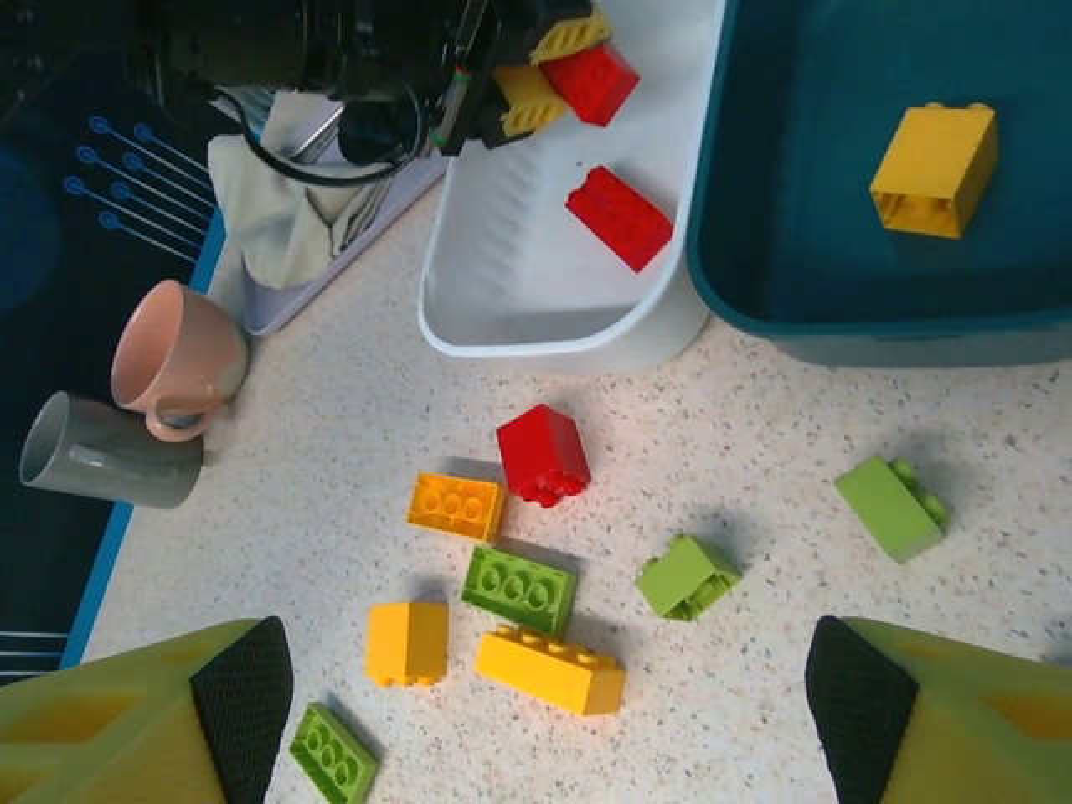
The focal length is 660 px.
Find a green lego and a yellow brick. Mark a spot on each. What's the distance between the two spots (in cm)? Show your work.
Green lego: pixel (907, 518), depth ≈ 22.5 cm
Yellow brick: pixel (566, 677), depth ≈ 28.2 cm
Offset in the image plane ≈ 13.9 cm
Depth offset = 28.2 - 22.5 = 5.7 cm
Distance = √(offset in the image plane² + depth offset²) = √(13.9² + 5.7²) = 15.0 cm
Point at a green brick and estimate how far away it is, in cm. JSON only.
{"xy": [530, 593], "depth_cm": 33.0}
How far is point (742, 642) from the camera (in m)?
0.275
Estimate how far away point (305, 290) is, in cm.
56.4
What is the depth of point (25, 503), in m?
0.646
